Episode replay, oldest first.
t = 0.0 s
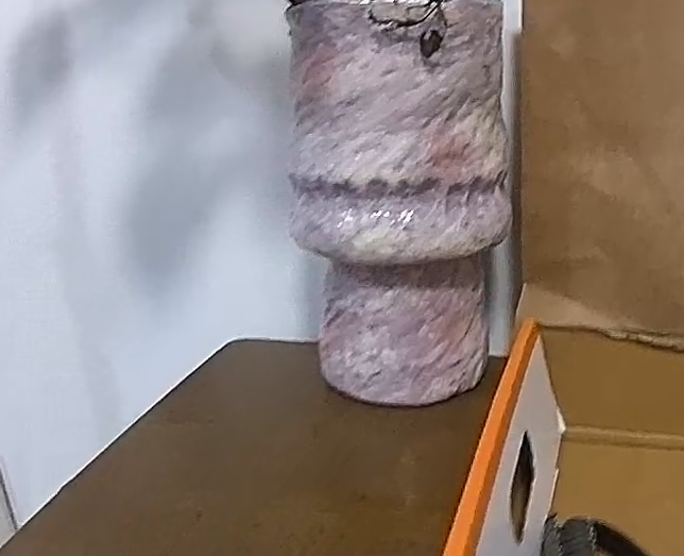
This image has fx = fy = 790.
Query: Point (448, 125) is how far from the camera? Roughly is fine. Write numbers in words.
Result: Forty-two centimetres.
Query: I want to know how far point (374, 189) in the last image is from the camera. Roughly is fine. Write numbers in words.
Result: Forty-three centimetres.
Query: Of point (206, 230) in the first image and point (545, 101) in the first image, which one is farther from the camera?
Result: Point (206, 230) in the first image.
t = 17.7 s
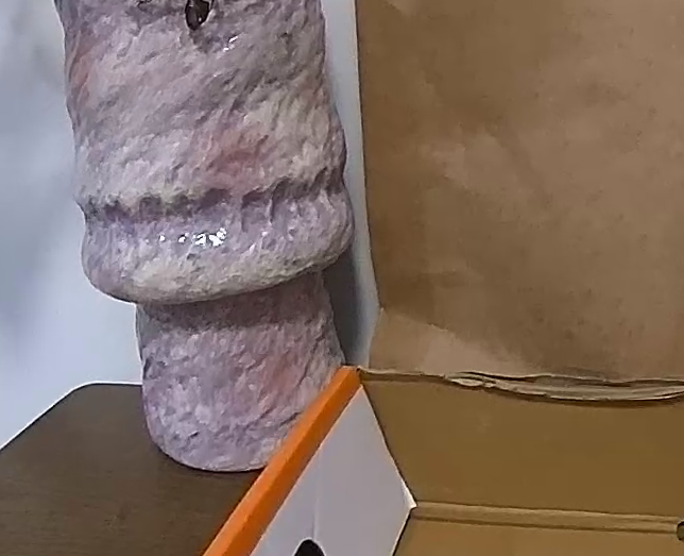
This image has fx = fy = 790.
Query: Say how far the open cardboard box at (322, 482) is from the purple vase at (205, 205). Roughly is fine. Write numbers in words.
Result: Thirteen centimetres.
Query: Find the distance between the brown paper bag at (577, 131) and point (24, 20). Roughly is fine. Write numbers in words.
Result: Thirty-seven centimetres.
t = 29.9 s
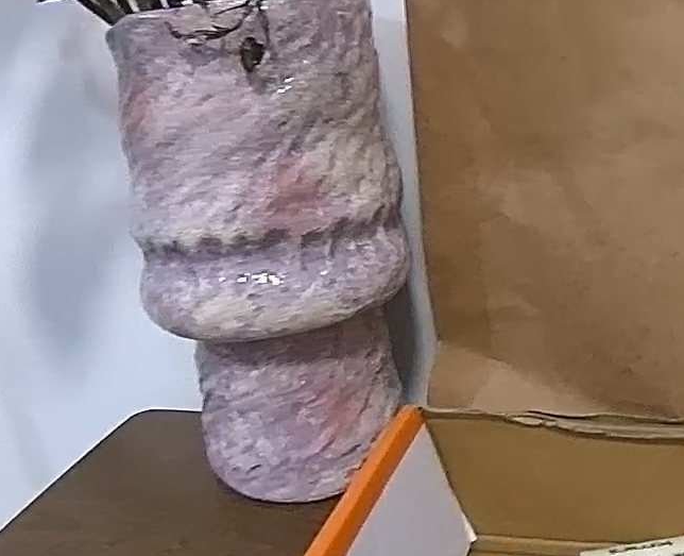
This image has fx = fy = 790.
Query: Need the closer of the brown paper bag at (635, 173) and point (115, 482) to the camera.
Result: The brown paper bag at (635, 173).
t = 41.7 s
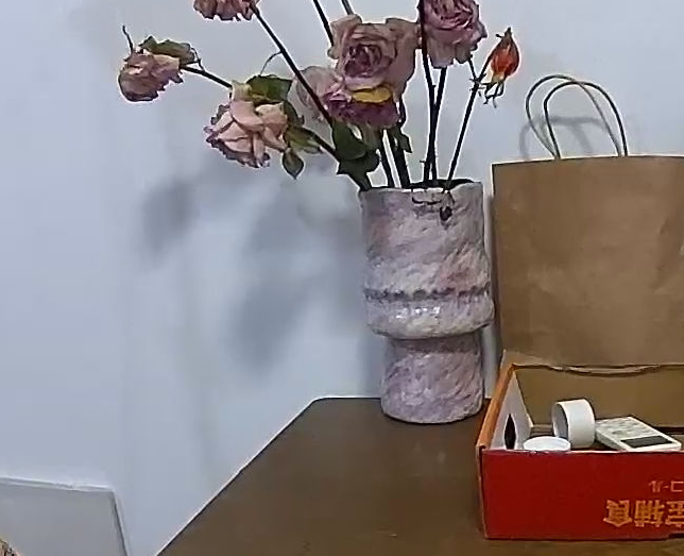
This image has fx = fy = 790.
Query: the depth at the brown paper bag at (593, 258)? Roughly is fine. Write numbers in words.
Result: Seventy-seven centimetres.
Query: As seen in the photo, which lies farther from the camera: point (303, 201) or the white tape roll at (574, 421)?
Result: Point (303, 201).
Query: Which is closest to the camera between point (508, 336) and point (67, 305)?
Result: Point (508, 336).
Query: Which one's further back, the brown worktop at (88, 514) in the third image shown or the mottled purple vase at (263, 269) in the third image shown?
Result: The brown worktop.
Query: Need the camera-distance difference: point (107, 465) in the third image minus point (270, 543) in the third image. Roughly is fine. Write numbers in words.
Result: Ten centimetres.
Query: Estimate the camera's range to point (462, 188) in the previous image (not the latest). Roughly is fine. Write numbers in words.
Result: Thirty-seven centimetres.
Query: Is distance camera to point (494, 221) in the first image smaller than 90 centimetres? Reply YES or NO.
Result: YES.
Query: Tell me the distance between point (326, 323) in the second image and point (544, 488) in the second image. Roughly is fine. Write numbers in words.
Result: Fourteen centimetres.
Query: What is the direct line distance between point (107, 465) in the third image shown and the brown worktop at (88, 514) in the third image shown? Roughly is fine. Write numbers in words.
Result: Five centimetres.
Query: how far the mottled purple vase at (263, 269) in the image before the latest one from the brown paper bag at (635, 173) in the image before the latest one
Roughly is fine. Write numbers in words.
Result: Sixteen centimetres.
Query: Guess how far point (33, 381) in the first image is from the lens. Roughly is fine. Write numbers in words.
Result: Seventy-six centimetres.
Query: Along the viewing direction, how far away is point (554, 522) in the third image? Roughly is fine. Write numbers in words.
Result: Thirty-one centimetres.
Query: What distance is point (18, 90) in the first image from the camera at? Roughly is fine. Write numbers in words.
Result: Sixty-six centimetres.
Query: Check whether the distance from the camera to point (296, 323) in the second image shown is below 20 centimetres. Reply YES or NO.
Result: NO.
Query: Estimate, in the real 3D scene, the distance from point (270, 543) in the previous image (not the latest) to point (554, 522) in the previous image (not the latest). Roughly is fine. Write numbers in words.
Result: Thirteen centimetres.
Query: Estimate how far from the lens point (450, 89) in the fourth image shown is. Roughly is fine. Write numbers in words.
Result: Eighty-six centimetres.
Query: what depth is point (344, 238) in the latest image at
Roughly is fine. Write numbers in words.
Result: Ninety-three centimetres.
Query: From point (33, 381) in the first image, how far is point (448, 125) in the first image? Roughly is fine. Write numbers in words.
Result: Fifty-three centimetres.
